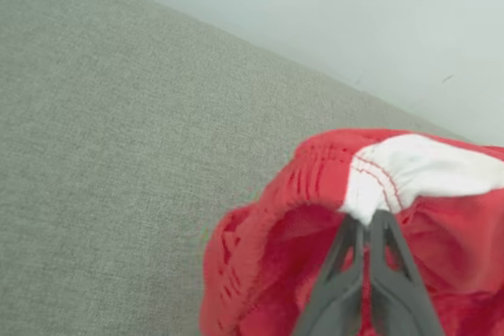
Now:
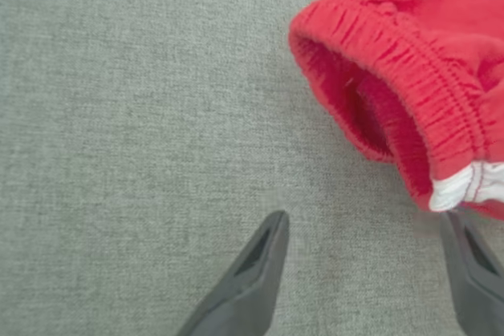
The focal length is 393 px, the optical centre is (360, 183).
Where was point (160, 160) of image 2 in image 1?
out of view
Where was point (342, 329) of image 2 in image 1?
out of view
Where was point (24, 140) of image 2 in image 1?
out of view
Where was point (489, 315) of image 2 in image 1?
on the gripper
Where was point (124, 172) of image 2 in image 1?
out of view
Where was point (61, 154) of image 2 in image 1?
out of view
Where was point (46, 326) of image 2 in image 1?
out of view
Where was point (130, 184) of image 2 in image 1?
out of view
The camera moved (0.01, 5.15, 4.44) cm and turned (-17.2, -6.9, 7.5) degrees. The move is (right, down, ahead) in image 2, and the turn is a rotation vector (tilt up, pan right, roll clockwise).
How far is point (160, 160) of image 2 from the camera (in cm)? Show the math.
In image 1: out of view, so can't triangulate
Estimated depth ≈ 13.6 cm
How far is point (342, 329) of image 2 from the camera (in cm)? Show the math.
In image 1: out of view, so can't triangulate
Estimated depth ≈ 14.2 cm
